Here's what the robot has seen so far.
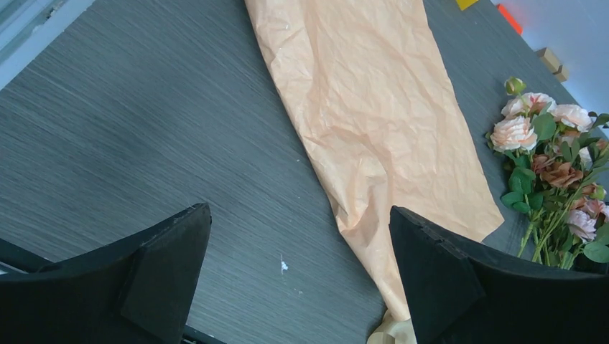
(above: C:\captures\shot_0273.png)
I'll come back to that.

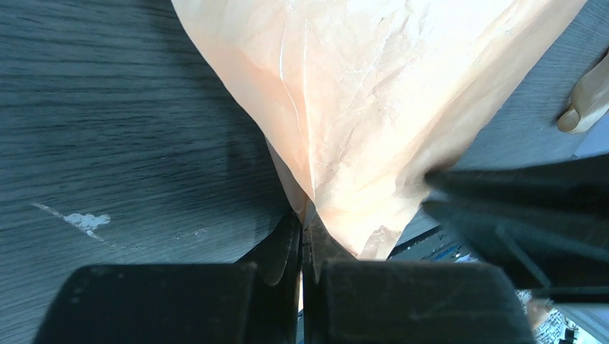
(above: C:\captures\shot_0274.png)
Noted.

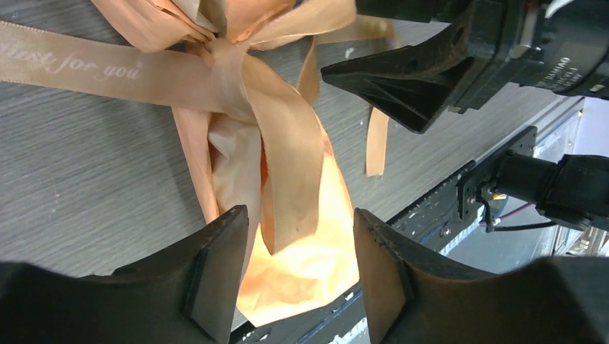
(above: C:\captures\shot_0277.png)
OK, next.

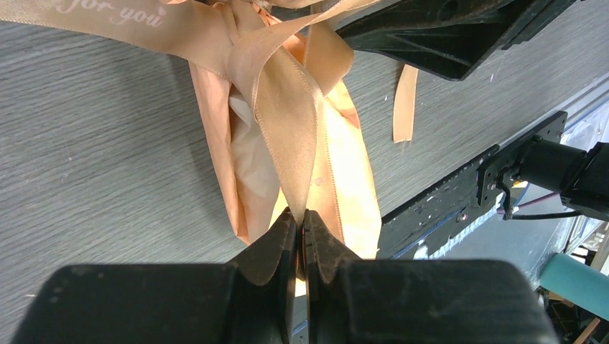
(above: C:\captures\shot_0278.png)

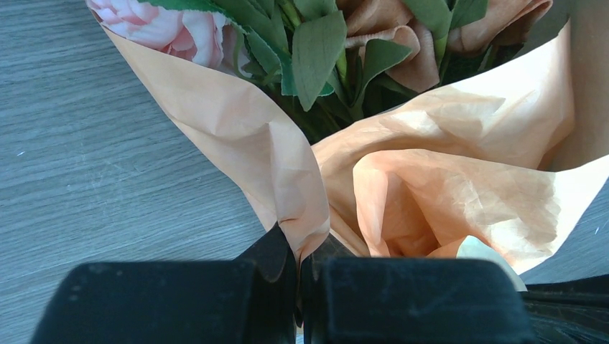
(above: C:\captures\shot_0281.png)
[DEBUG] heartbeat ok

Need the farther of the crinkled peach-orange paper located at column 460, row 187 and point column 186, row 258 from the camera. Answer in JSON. {"estimate": "point column 186, row 258"}
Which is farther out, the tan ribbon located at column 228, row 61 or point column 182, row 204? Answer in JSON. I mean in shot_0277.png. {"estimate": "point column 182, row 204"}
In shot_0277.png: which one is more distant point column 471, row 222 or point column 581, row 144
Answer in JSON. {"estimate": "point column 581, row 144"}
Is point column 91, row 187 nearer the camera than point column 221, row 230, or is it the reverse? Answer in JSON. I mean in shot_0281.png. {"estimate": "point column 91, row 187"}
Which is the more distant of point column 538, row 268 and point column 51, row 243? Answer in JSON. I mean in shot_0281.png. {"estimate": "point column 538, row 268"}
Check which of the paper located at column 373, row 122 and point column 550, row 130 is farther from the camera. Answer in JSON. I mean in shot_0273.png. {"estimate": "point column 550, row 130"}
